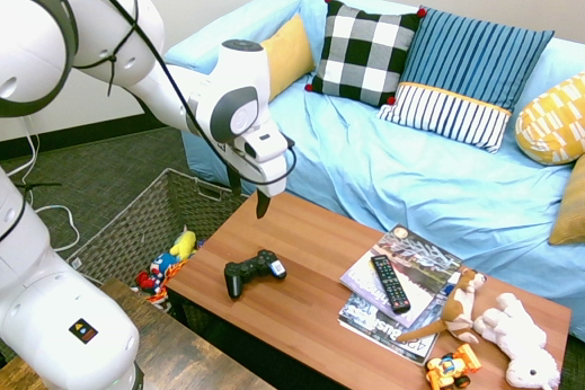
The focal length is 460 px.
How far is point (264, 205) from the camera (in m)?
0.945
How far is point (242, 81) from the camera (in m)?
0.724
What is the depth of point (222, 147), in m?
0.933
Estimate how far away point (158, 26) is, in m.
0.493
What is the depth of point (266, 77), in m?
0.768
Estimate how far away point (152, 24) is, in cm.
48.8
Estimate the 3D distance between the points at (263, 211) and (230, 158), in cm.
12.8
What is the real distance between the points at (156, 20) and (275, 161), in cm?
37.4
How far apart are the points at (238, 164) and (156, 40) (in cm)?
43.1
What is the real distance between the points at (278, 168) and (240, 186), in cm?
19.2
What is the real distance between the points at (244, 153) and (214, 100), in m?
0.194
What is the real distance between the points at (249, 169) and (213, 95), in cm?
21.1
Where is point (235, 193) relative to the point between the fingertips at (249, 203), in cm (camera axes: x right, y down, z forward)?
-3.3, -2.3, 1.2
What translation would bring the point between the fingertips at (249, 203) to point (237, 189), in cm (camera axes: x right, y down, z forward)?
-2.8, -3.0, 1.1
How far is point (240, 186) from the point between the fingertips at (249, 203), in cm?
4.4
